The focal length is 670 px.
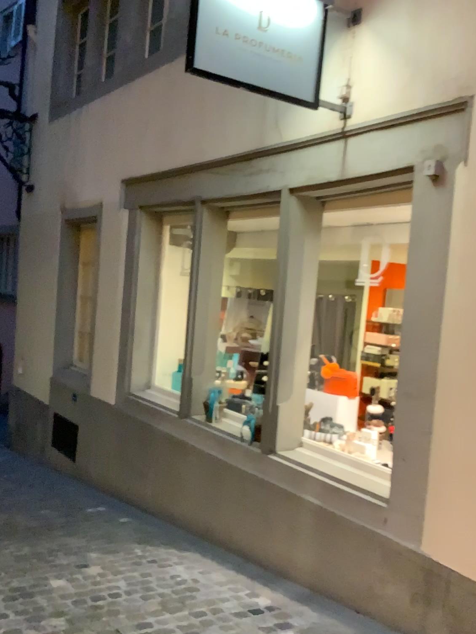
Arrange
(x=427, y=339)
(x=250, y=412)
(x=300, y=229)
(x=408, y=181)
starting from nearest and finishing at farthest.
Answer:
1. (x=427, y=339)
2. (x=408, y=181)
3. (x=300, y=229)
4. (x=250, y=412)

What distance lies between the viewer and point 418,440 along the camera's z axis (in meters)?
3.24

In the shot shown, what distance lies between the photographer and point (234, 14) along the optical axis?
3.26 metres

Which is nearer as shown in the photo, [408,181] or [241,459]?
[408,181]

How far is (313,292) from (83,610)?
2285mm

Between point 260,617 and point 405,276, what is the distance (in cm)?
184

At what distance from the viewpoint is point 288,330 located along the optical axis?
4240 millimetres

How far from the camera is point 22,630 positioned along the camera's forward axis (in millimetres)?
3072

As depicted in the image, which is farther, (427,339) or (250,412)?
(250,412)

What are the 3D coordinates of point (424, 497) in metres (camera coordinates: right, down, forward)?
(0.87, 0.85, 3.18)

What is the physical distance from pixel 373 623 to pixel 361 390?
1.88 meters

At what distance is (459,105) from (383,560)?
2195mm

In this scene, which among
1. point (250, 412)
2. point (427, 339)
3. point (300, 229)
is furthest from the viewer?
point (250, 412)

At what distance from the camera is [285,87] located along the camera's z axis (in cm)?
347

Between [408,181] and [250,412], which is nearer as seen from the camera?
[408,181]

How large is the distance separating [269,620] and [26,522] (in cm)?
234

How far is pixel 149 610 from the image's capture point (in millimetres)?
3353

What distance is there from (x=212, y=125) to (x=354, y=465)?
8.45 feet

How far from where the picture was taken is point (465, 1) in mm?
3089

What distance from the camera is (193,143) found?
196 inches

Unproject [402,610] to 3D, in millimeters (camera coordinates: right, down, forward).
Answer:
(784, 1404, 3223)

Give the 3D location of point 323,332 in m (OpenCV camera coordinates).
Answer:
(0.55, 0.10, 4.35)

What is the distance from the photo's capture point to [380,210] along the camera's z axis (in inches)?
151
